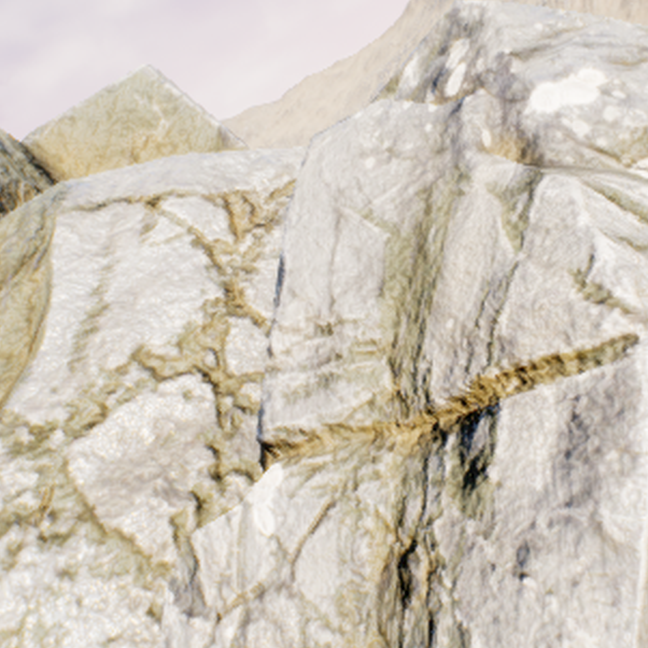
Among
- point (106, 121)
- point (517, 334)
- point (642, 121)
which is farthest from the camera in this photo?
point (106, 121)

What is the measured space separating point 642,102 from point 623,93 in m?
0.19

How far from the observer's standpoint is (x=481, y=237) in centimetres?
497

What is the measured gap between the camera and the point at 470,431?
14.9 ft

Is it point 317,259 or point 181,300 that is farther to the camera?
point 181,300

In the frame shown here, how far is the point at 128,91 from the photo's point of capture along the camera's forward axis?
47.2ft

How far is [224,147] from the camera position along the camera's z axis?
14356 millimetres

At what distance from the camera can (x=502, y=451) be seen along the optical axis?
13.9 feet

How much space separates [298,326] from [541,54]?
10.6 ft

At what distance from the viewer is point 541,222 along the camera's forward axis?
14.6 ft

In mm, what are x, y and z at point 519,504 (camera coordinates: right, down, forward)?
(1146, 1017, 4016)

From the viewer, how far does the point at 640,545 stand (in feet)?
10.9

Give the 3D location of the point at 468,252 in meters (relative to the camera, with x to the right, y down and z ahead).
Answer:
(1.10, -0.54, 5.05)

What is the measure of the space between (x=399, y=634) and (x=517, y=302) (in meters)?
2.31

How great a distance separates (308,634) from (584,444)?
2.62 metres

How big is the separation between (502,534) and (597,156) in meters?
2.79

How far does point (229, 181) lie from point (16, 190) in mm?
4967

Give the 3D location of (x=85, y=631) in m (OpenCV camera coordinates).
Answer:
(-1.95, 2.55, 6.75)

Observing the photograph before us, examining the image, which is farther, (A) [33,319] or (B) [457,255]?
(A) [33,319]

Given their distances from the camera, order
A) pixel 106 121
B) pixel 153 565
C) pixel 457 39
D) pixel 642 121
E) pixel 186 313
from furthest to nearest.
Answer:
pixel 106 121 > pixel 186 313 > pixel 153 565 > pixel 457 39 > pixel 642 121

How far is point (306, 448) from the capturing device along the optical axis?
6.00m

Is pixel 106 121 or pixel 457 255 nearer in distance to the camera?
pixel 457 255

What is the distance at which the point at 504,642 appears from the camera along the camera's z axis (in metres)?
3.90
